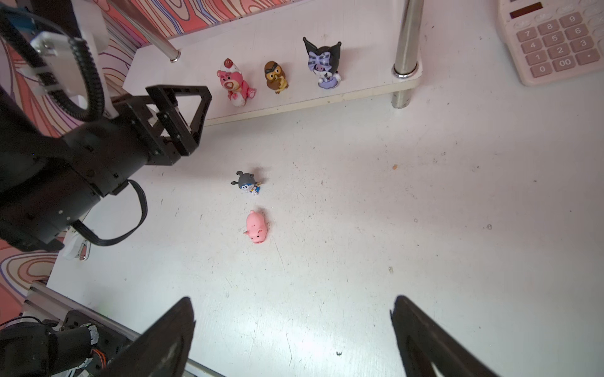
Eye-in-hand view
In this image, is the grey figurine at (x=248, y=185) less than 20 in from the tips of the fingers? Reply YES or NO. YES
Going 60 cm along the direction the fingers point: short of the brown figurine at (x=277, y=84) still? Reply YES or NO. NO
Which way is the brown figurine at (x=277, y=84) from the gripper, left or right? Left, that's it.
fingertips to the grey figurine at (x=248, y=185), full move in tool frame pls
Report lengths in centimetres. Go 7.6 cm to the left, 7.0 cm down and 26.3 cm forward.
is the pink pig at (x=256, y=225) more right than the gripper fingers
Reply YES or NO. NO
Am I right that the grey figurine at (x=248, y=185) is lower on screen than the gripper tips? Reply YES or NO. NO.
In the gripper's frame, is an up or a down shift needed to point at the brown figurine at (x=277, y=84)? It's up.
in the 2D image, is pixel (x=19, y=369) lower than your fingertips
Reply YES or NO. YES.
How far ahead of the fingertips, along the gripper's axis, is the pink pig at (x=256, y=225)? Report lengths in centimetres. I'd say 22.2 cm.
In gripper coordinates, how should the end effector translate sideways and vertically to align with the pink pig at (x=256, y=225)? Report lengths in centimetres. The sideways and vertical offset from the gripper's axis to the pink pig at (x=256, y=225) is 5.9 cm to the left and 11.8 cm down.
